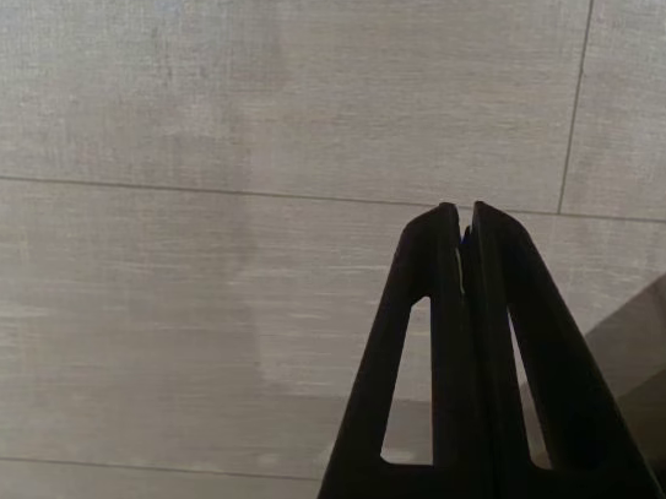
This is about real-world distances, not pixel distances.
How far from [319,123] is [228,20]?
0.230ft

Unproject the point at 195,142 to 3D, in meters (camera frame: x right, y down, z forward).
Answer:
(-0.073, -0.059, 0.448)

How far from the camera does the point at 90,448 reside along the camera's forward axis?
0.54 m

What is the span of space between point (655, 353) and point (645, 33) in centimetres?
19.1

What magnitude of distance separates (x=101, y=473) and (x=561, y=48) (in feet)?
1.31

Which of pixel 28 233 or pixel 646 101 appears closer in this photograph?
pixel 646 101

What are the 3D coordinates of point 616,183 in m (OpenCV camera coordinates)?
(0.158, -0.037, 0.434)

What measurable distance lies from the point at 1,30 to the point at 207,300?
0.18 metres

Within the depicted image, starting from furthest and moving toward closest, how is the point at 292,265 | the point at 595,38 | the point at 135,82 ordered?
the point at 292,265 → the point at 135,82 → the point at 595,38

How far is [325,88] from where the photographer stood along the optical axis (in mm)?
429

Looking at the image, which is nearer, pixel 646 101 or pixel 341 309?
pixel 646 101

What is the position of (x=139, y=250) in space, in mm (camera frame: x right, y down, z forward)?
(-111, 1, 478)

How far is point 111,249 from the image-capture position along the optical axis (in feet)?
1.57

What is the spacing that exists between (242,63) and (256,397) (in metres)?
0.21

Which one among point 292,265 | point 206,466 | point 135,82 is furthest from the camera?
point 206,466

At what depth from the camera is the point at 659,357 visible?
0.47 metres

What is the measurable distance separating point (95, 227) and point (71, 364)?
9.7 cm

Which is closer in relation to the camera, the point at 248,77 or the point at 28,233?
the point at 248,77

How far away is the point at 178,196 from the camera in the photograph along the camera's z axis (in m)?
0.46

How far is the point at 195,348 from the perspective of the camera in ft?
1.64

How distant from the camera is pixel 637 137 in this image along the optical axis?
42.3 centimetres

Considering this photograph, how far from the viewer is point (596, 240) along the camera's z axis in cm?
44.8

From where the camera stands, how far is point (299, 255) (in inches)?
18.46
